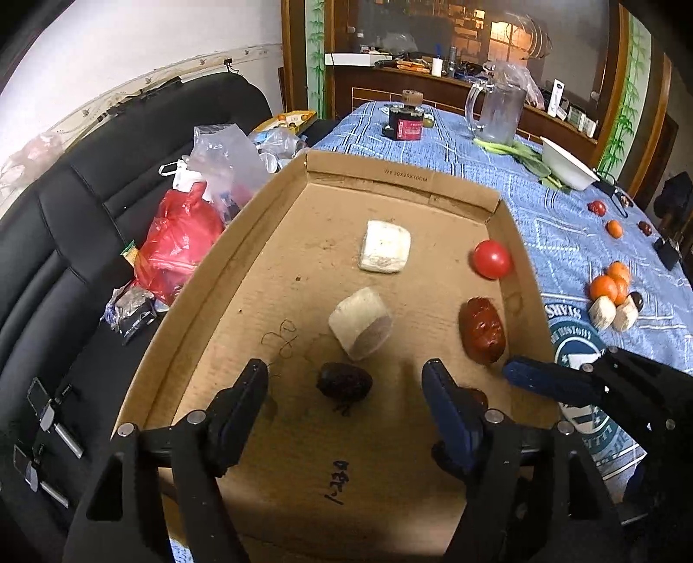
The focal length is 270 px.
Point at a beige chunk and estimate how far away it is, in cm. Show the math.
Position in the image: (359, 324)
Endpoints: (337, 340), (387, 307)
Size in pixels = sqrt((387 - 337)^2 + (340 - 307)^2) = 60 px
Actual size ≈ 3.0 cm
Distance = focal length * actual size / size in pixels = 270 * 3.0 / 60 = 13.5 cm
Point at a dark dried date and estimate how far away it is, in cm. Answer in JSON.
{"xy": [344, 381], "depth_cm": 11.9}
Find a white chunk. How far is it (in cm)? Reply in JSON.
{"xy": [384, 246], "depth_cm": 16.6}
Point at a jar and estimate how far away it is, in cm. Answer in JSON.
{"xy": [407, 124], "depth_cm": 35.1}
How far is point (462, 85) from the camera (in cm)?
70.4
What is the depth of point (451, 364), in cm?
14.6
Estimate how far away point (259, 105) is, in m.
0.943
